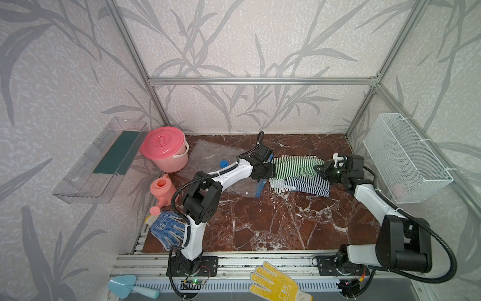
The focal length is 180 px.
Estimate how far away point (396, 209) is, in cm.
47.5
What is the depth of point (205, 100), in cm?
107.4
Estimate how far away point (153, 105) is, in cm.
104.8
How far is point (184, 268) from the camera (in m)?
0.685
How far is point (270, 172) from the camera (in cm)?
84.5
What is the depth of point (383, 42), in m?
0.838
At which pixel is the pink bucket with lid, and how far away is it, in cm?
(167, 148), 91.3 cm
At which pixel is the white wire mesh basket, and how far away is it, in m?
(413, 180), 0.631 m
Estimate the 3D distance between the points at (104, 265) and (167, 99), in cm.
81.7
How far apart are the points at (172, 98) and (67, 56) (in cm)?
50.3
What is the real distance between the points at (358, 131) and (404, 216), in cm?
83.0
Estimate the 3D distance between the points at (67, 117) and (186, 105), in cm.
58.3
